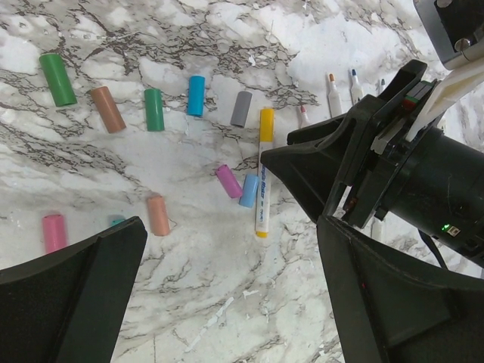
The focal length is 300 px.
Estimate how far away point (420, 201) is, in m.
0.169
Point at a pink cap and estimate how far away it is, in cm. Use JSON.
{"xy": [53, 223], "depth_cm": 19.4}
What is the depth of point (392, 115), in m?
0.156
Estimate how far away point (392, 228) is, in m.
0.424
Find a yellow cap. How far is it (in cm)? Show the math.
Pixel: (268, 113)
Edge pixels: (266, 108), (266, 141)
Apparent span = 141 − 108 = 33 px
Physical span ≈ 3.1 cm
Distance from the camera = focal length × physical span ÷ apparent span = 300 × 3.1 ÷ 33 = 28.2 cm
